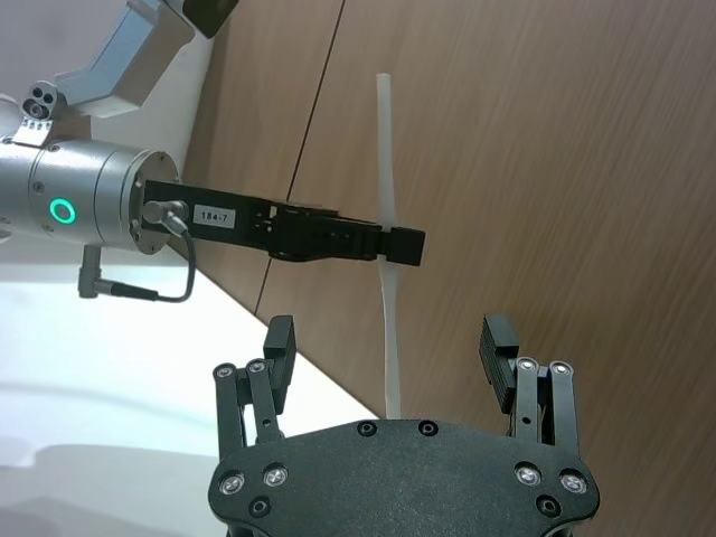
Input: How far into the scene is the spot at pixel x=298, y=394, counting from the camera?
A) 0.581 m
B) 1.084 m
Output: A)
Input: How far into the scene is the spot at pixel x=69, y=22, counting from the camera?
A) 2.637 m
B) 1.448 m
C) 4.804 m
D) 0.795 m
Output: D)
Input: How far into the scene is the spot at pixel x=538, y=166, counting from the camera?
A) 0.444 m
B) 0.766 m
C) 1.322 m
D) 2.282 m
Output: A)
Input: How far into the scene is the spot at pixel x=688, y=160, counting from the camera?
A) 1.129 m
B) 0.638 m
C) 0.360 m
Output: C)
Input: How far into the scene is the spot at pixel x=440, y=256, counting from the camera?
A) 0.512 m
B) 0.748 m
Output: A)
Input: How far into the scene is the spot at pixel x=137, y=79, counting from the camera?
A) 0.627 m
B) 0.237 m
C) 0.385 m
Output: B)
